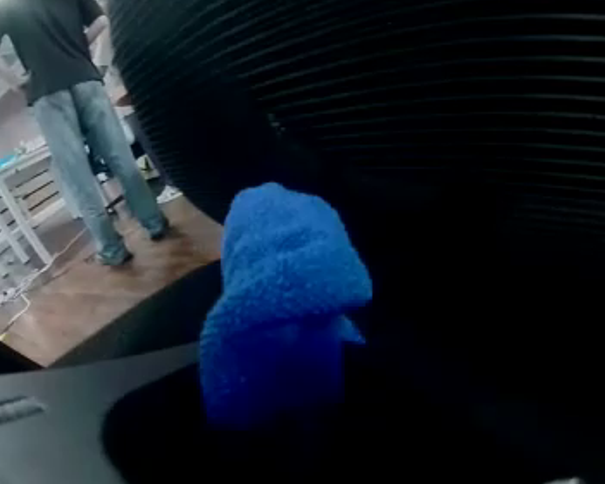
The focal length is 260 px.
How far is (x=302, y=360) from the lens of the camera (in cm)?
7.2

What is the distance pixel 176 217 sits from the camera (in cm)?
153.8

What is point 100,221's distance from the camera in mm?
1093

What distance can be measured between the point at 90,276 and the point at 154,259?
43.8 centimetres

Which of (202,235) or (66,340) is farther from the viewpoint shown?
(202,235)

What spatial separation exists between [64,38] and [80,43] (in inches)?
3.21

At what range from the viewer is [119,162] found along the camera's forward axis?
1106 millimetres

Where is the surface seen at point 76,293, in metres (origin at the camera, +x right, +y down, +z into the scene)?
(-1.170, 0.310, 1.088)

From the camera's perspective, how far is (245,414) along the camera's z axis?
2.80 inches

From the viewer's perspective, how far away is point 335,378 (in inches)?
2.92

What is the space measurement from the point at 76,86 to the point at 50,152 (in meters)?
0.337

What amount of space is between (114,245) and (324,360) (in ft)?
4.870

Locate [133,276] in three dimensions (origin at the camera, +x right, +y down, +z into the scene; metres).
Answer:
(-0.815, 0.187, 1.124)

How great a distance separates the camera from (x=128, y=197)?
1.214m

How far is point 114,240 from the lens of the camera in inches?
46.38

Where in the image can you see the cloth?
[285, 286]
